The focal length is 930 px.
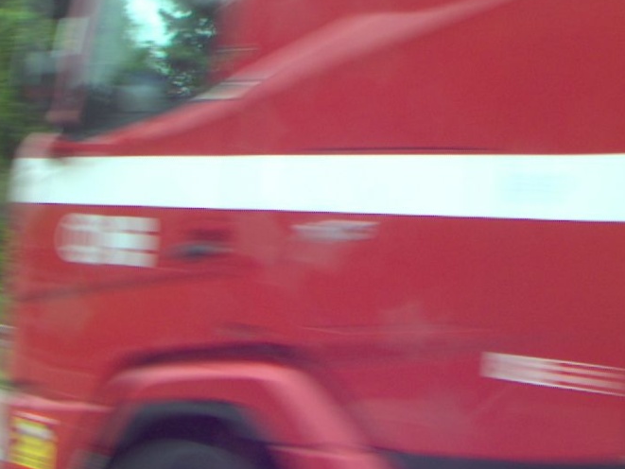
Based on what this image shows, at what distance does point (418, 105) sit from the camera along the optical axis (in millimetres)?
3109

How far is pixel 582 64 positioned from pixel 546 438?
1.08m

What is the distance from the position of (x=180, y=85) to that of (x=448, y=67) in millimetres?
1087

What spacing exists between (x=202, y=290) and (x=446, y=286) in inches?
39.2

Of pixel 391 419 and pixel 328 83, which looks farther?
pixel 328 83

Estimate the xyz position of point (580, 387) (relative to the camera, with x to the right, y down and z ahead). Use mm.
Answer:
(792, 435, 2713)

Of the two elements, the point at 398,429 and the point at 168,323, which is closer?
the point at 398,429

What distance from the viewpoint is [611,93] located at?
2.77m

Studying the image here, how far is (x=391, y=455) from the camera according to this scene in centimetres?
291

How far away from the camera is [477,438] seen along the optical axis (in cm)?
289

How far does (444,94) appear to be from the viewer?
306 centimetres

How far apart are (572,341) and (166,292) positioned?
1616 millimetres

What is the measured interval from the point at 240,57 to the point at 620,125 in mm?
1395

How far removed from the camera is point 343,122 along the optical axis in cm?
326

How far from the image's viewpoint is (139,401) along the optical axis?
12.0 feet

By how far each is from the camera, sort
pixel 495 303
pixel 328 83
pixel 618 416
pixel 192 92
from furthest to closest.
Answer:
pixel 192 92
pixel 328 83
pixel 495 303
pixel 618 416

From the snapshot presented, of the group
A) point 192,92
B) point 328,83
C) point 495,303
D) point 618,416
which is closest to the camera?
point 618,416

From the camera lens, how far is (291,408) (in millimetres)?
3170

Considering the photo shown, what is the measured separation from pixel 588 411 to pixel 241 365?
4.17 ft

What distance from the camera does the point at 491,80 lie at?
9.77ft

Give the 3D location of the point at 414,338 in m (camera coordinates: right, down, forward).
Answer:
(0.34, 0.32, 3.01)

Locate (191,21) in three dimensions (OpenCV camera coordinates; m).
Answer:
(-0.48, -0.81, 3.80)

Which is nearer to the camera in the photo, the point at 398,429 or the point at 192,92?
the point at 398,429
